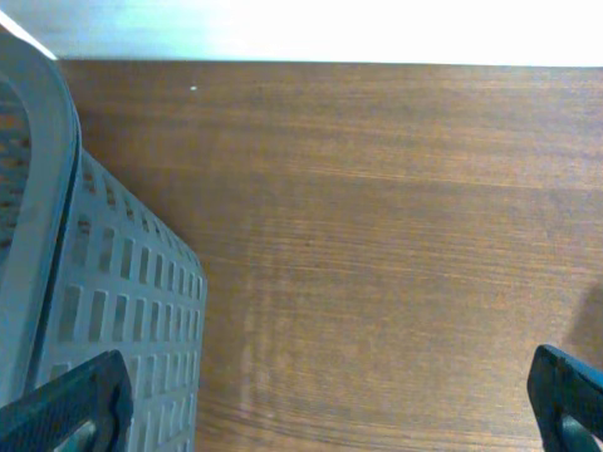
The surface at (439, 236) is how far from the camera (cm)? Approximately 41.7cm.
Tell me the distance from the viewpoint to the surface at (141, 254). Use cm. Approximately 28.5cm.
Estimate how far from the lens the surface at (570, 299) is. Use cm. Approximately 37.7cm.
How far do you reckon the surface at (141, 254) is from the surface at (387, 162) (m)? Approximately 0.278m.
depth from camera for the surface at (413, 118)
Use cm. Approximately 45.8cm.
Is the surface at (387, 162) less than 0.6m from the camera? Yes.
